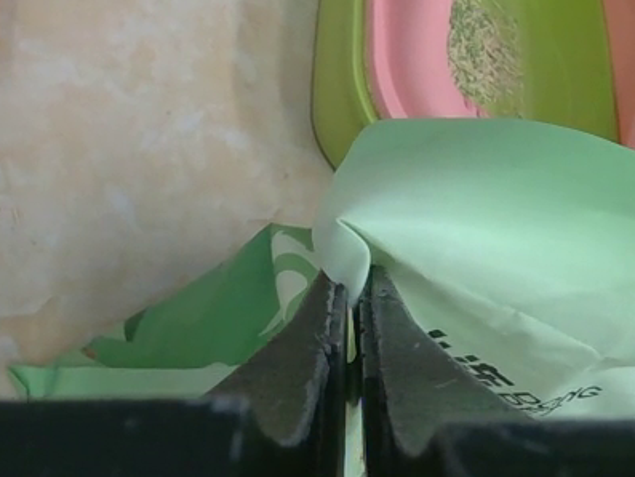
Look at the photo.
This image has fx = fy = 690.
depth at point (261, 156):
44.1cm
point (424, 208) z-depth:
13.2cm
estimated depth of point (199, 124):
42.0cm
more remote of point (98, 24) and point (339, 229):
point (98, 24)
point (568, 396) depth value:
14.5cm
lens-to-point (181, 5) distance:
43.5cm
